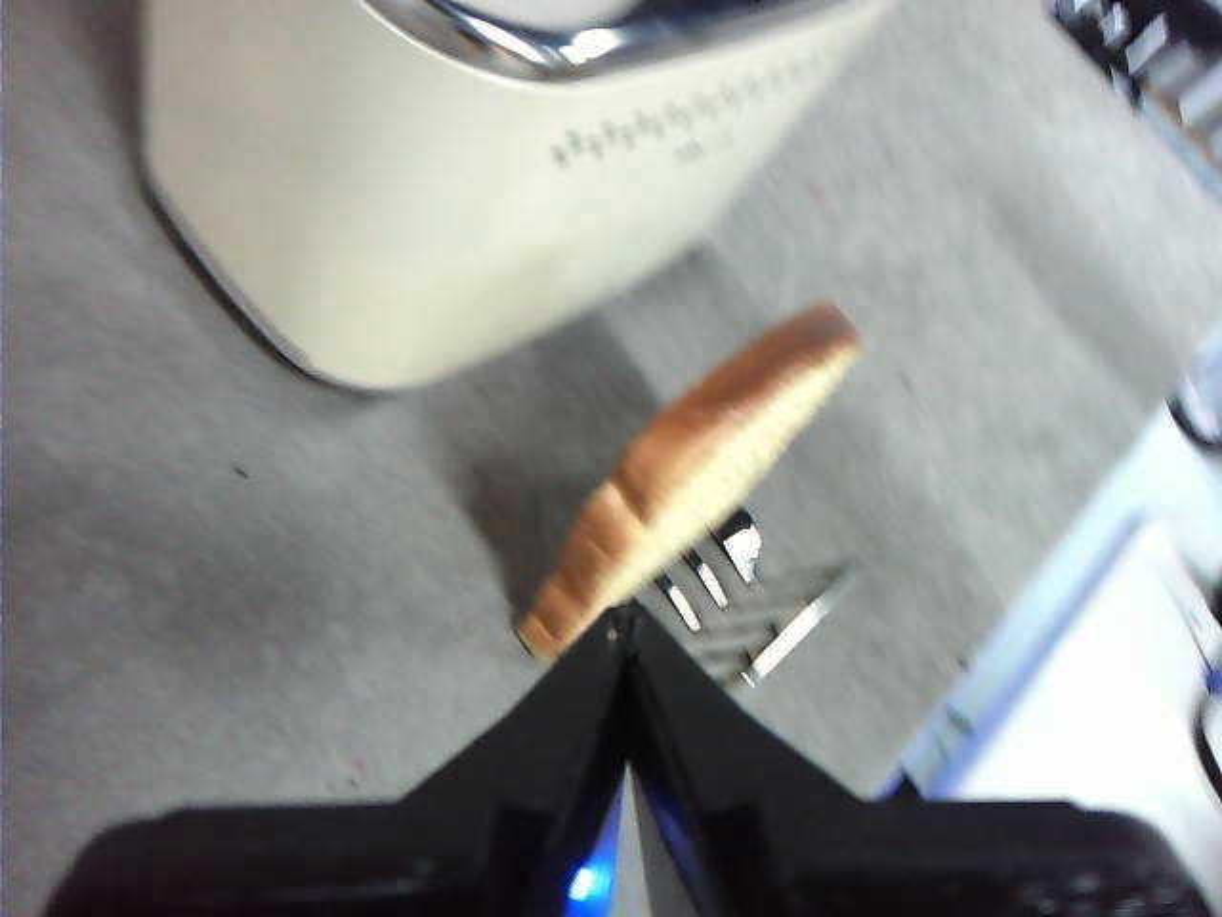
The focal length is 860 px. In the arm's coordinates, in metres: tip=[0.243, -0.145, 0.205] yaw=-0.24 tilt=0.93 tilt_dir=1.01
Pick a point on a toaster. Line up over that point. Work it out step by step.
Toaster: at (421, 191)
Going straight down, the gripper lands at: (395, 825)
Gap right in the picture ≈ -0.034 m (as if seen from straight overhead; perspective puts the point's pixel right of the landing spot)
Gap up in the picture ≈ 0.142 m
Picture right, in the arm's axes = (cos(yaw), sin(yaw)) = (cos(-0.24), sin(-0.24)) = (0.971, -0.238)
Picture up, in the arm's axes = (-sin(yaw), cos(yaw)) = (0.238, 0.971)
Move = gap right × picture right + gap up × picture up = -0.034 × (0.971, -0.238) + 0.142 × (0.238, 0.971) = (0.001, 0.146) m
Target = tip + move = (0.243, -0.145) + (0.001, 0.146) = (0.244, 0.001) m
Distance to move = √(0.001² + 0.146²) = 0.146 m
Lined up to begin with (within 0.02 m)? 0.146 ≥ 0.02, so no
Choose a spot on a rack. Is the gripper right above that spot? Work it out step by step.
Rack: at (764, 614)
Going straight down, the gripper lands at: (395, 825)
Gap right in the picture ≈ 0.148 m
Gap up in the picture ≈ 0.092 m
Picture right, in the arm's axes = (cos(yaw), sin(yaw)) = (cos(-0.24), sin(-0.24)) = (0.971, -0.238)
Picture up, in the arm's axes = (-sin(yaw), cos(yaw)) = (0.238, 0.971)
Move = gap right × picture right + gap up × picture up = 0.148 × (0.971, -0.238) + 0.092 × (0.238, 0.971) = (0.166, 0.054) m
Target = tip + move = (0.243, -0.145) + (0.166, 0.054) = (0.409, -0.091) m
Distance to move = √(0.166² + 0.054²) = 0.175 m
Lined up (within 0.02 m)? 0.175 ≥ 0.02, so no
